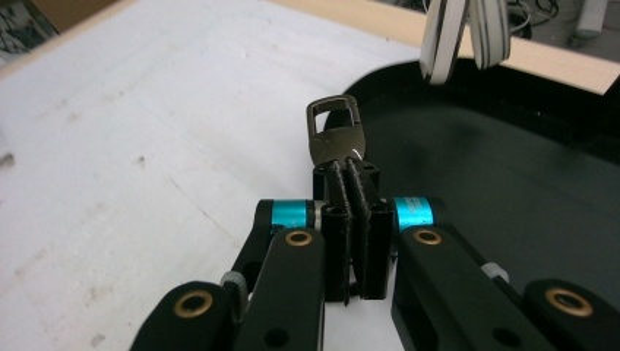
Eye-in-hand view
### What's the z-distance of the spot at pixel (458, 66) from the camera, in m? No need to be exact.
0.25

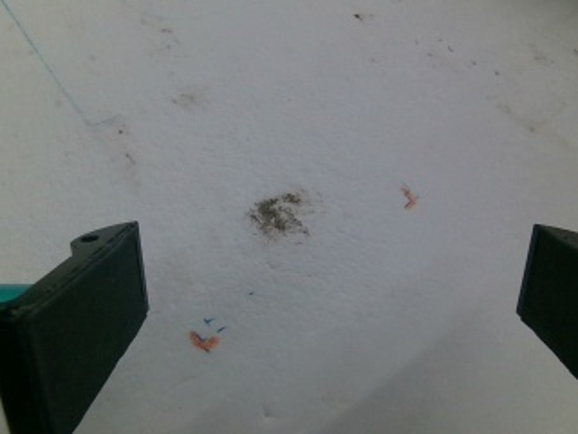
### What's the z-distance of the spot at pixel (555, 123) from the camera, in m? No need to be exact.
0.21

